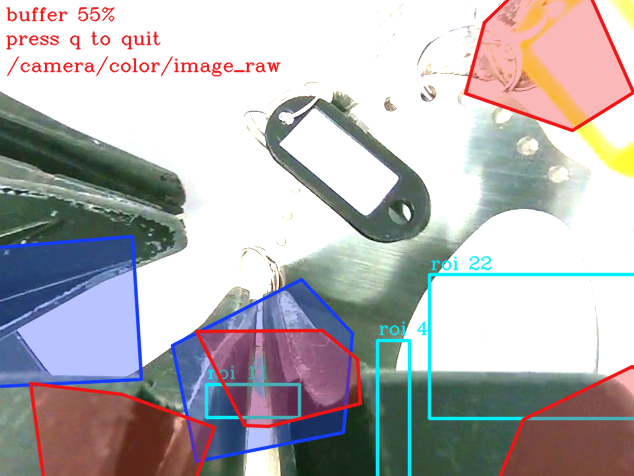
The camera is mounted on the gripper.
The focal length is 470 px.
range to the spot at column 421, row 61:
124 millimeters
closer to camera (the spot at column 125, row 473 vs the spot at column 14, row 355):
The spot at column 125, row 473
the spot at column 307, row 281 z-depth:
160 millimeters
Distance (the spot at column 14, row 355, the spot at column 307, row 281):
219 millimeters
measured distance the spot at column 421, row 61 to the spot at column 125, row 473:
117 millimeters
